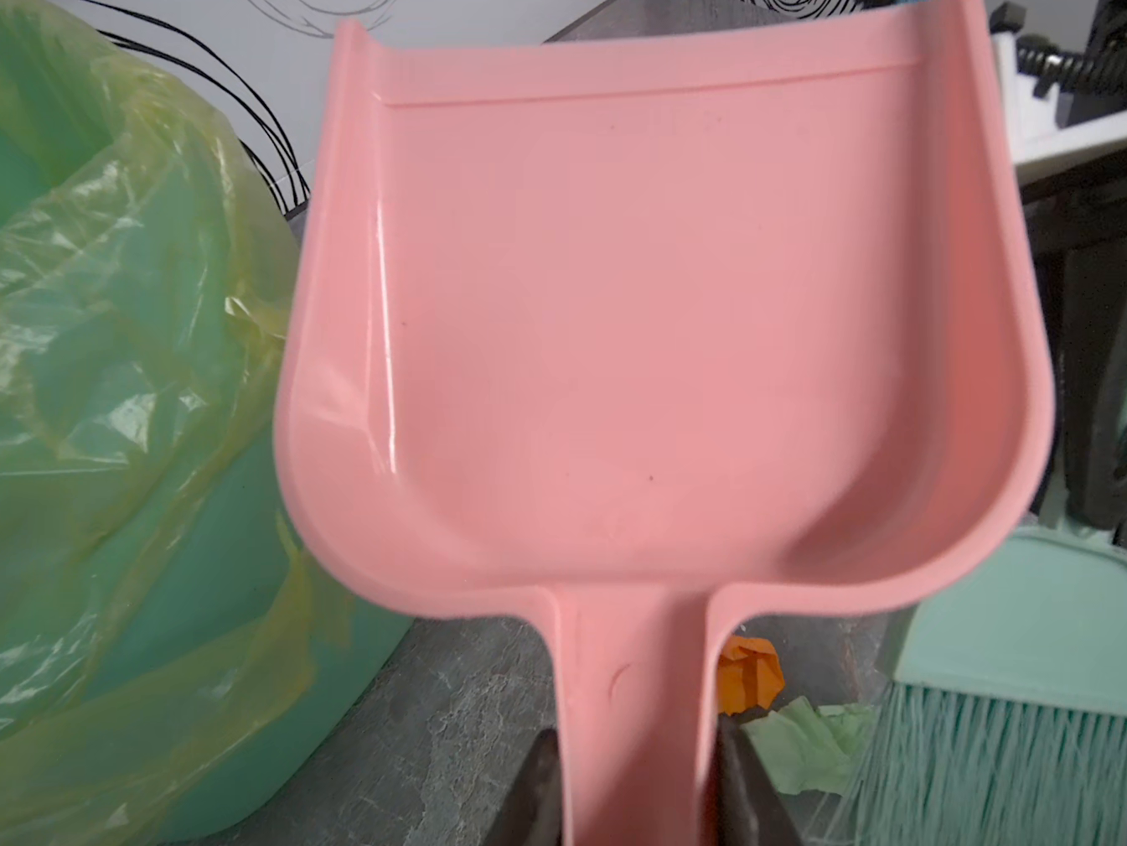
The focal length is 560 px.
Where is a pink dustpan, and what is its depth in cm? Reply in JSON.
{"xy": [663, 287], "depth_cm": 12.7}
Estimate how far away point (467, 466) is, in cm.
12.6
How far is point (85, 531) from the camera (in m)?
0.135
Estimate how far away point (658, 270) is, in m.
0.127
